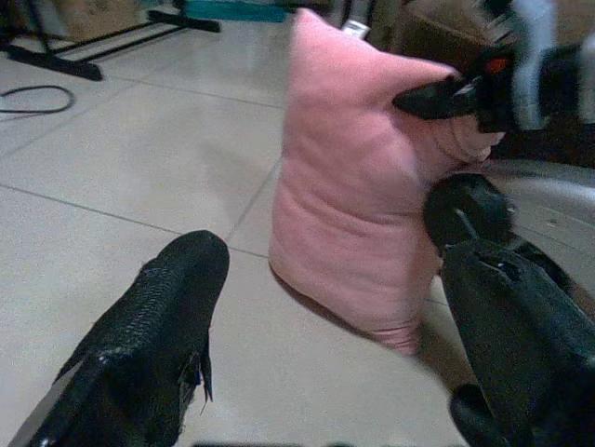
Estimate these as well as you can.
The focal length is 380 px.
Which one is farther, camera-wise: the point at (557,321) or the point at (9,303)? the point at (9,303)
Which one is farther, camera-wise: the point at (352,185) or the point at (565,53)? the point at (352,185)
Which one is farther, camera-wise: the point at (177,264) or the point at (340,151)? the point at (340,151)
please estimate depth for the point at (375,286) 50.7cm
